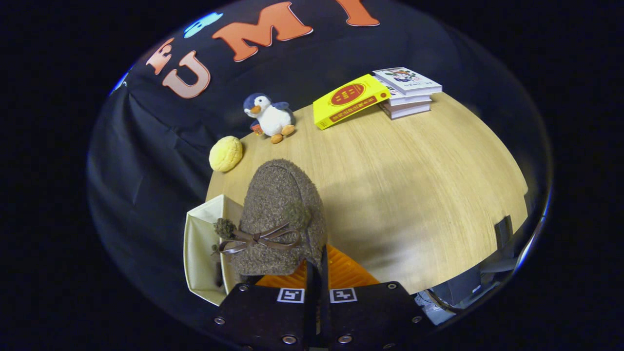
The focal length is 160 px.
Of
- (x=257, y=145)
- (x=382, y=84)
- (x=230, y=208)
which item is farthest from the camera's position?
(x=257, y=145)

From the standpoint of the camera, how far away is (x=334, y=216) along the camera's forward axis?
33.7cm

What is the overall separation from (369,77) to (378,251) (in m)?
0.586

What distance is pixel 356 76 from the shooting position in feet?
1.692

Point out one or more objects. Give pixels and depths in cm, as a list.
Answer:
- table [414,195]: 28.8 cm

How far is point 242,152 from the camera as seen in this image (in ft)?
1.983

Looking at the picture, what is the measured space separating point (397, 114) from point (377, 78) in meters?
0.238

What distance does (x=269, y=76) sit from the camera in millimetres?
512

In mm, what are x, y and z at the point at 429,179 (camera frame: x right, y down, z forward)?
(248, -7, 288)

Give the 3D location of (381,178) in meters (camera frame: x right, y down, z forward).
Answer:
(0.146, -0.008, 0.338)

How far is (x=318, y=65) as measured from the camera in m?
0.477

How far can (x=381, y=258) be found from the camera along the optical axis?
25.0 cm

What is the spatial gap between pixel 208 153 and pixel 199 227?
796 millimetres

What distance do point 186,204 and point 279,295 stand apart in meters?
1.070

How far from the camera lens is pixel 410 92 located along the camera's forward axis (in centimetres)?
33.6

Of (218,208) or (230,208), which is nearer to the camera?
(230,208)

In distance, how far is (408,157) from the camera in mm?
336

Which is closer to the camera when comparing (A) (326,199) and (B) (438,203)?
(B) (438,203)
